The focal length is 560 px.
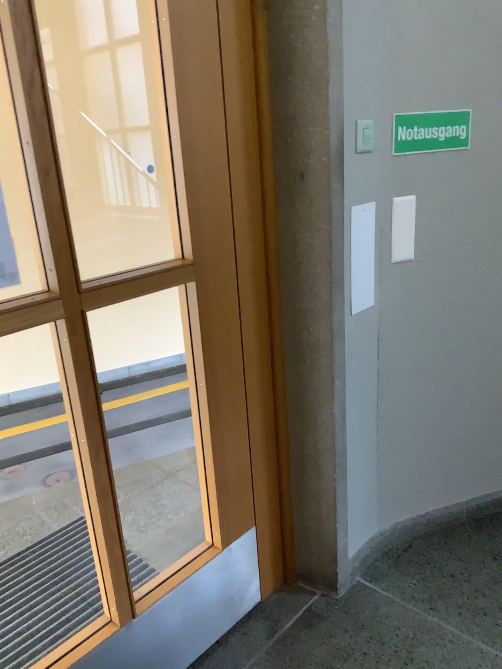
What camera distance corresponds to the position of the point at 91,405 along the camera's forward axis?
4.25 feet

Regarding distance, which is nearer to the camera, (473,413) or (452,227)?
(452,227)

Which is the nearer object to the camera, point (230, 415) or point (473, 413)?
point (230, 415)

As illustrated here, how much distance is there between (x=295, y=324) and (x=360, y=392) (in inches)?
15.5

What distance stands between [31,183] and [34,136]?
0.09 metres

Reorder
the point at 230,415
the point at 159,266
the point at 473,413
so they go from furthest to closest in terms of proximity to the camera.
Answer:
the point at 473,413
the point at 230,415
the point at 159,266

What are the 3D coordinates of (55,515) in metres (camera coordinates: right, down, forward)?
(-0.86, 0.83, 2.45)

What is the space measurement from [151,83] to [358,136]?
640mm

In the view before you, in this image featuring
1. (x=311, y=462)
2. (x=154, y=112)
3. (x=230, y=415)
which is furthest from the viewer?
(x=311, y=462)

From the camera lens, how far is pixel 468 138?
1.80 metres

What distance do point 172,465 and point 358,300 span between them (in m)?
1.43

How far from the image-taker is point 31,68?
105 centimetres

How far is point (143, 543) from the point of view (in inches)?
86.1

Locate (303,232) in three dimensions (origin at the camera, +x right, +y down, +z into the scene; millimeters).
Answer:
(150, -265, 1563)

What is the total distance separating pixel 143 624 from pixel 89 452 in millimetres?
555

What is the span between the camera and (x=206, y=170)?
141 centimetres

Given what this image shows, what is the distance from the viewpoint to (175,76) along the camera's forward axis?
1.28 metres

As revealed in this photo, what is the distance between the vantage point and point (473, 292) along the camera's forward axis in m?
1.99

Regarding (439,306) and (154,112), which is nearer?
(154,112)

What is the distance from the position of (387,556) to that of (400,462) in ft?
1.14

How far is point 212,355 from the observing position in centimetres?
155

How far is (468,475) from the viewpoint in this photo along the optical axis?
2254mm

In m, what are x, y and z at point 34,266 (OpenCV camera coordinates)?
(-0.44, -0.12, 1.14)
